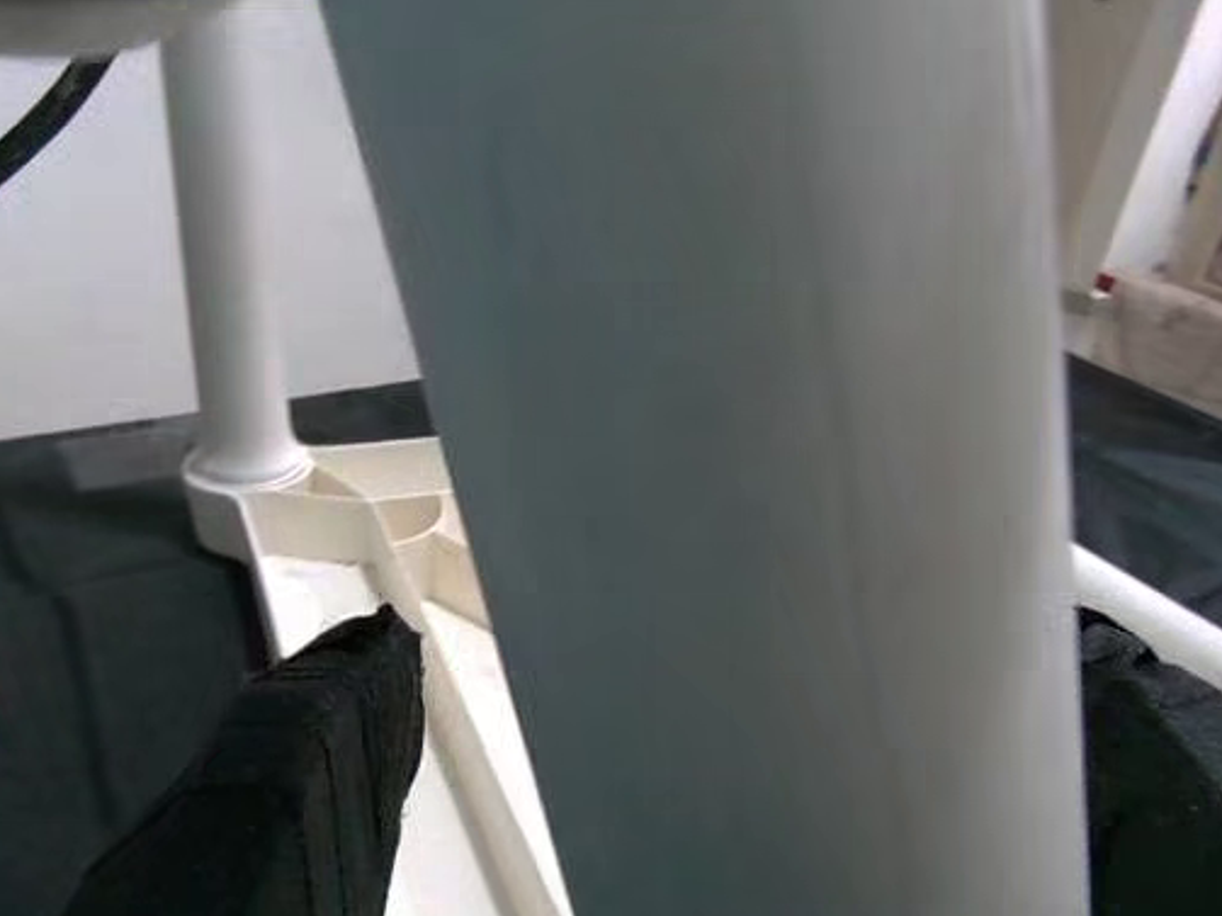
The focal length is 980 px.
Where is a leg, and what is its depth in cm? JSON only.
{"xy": [737, 579], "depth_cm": 5.4}
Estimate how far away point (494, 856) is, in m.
0.299
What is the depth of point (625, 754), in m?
0.061
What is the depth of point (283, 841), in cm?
6.7
